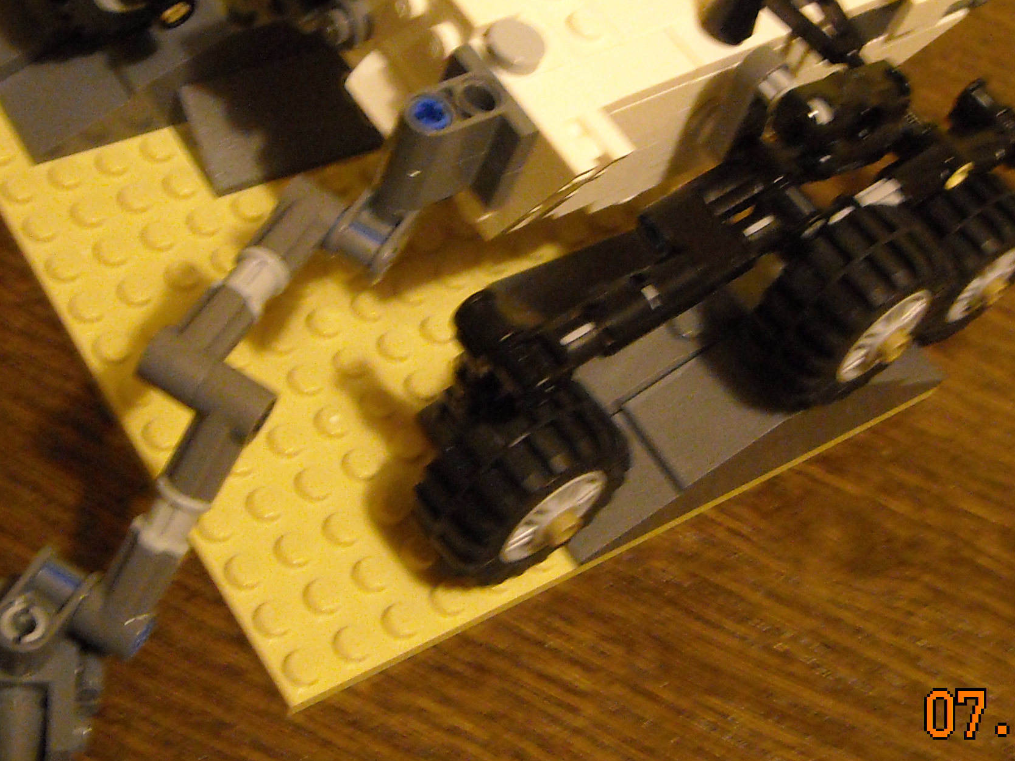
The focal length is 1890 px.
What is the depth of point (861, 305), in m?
0.270
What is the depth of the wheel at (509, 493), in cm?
26.2
